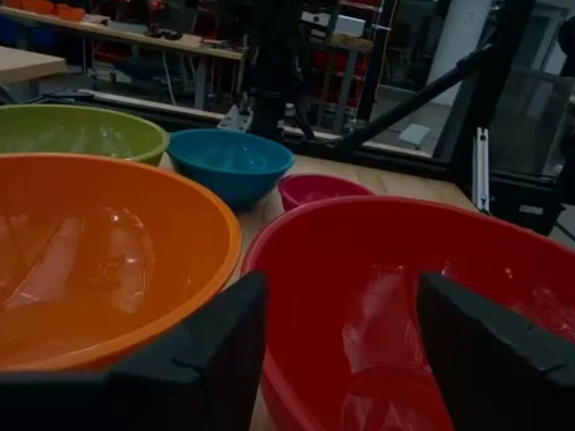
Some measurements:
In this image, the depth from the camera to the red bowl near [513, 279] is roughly 28 centimeters.
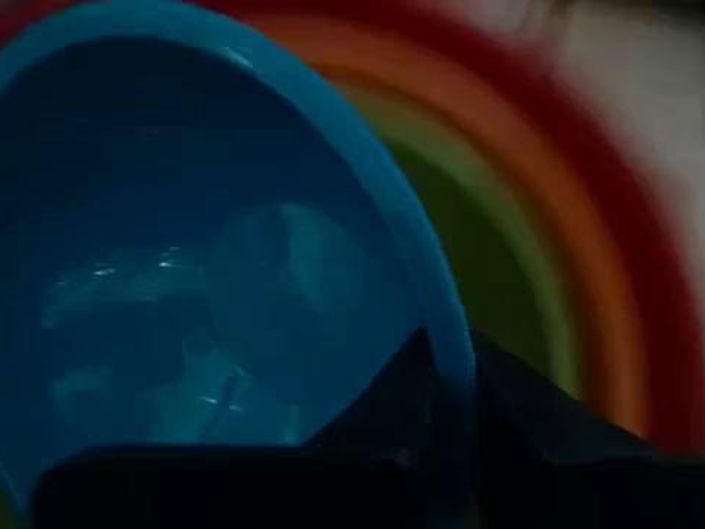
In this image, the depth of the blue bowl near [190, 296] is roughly 14 centimeters.
